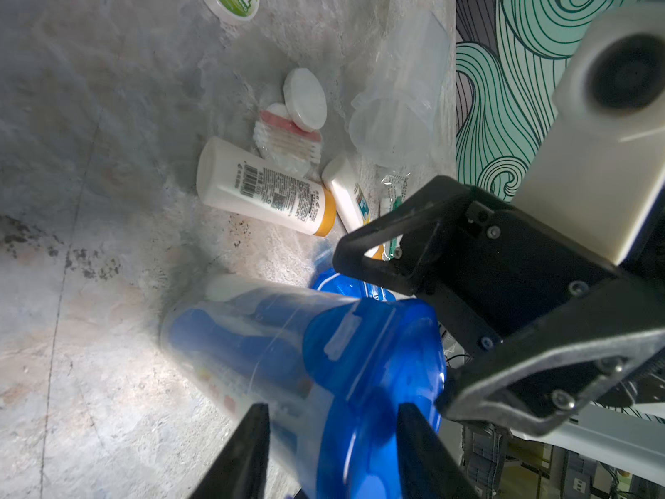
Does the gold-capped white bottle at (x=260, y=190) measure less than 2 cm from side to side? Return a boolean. false
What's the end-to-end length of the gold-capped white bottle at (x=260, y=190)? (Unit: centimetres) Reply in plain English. Estimated 11.7 cm.
